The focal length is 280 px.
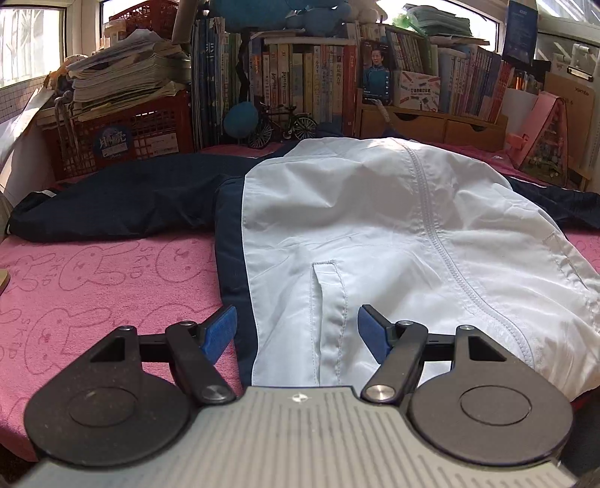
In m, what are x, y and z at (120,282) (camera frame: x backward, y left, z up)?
(-0.226, 0.170, -0.037)

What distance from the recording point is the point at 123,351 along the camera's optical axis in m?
0.077

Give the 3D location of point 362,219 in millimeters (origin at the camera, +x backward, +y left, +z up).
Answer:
(-276, -63, 24)

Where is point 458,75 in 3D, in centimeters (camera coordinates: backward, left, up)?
(-53.7, -40.6, 42.8)

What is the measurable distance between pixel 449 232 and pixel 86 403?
0.323 m

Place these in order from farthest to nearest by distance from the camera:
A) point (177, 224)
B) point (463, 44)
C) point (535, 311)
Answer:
point (463, 44)
point (177, 224)
point (535, 311)

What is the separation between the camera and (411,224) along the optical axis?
282 millimetres

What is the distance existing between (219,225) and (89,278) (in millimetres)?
154

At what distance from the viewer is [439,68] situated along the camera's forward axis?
1.824 ft

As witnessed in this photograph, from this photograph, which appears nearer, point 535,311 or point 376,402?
point 376,402

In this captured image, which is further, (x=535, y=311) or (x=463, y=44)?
(x=463, y=44)

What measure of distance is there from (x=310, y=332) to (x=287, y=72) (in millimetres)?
551

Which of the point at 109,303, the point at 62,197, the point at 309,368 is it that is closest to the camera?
the point at 309,368

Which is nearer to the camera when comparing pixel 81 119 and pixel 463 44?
pixel 81 119

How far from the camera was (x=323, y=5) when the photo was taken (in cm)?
44.5

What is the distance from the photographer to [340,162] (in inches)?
11.41

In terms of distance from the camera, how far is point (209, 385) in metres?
0.062

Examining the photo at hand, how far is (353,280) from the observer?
0.188 m

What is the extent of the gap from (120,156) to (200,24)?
12.46 inches

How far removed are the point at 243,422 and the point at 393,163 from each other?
0.294 metres

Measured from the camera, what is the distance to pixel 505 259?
23.3 cm

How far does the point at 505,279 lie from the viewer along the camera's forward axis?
0.675 feet

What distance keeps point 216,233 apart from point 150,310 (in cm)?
8.9
